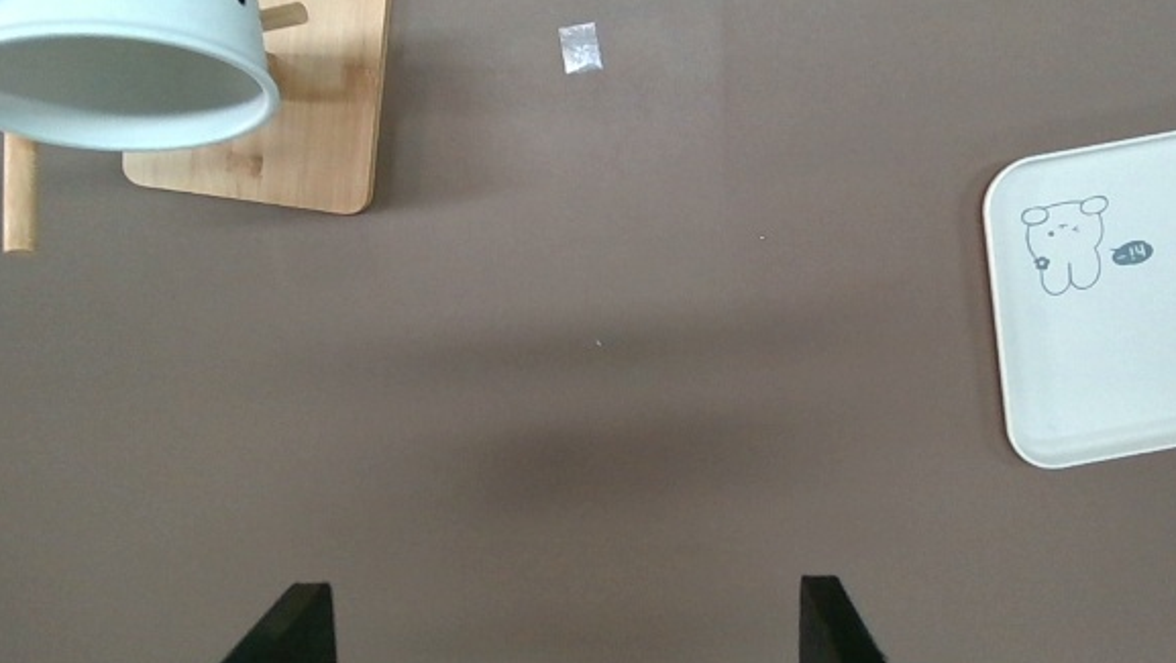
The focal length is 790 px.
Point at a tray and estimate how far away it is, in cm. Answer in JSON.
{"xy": [1126, 247], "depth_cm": 53.8}
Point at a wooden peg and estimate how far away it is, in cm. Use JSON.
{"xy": [286, 15], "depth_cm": 36.4}
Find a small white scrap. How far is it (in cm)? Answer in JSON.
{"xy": [581, 54], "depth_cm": 51.5}
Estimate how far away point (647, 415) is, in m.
0.550
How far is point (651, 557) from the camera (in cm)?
56.5
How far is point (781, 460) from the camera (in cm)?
55.6
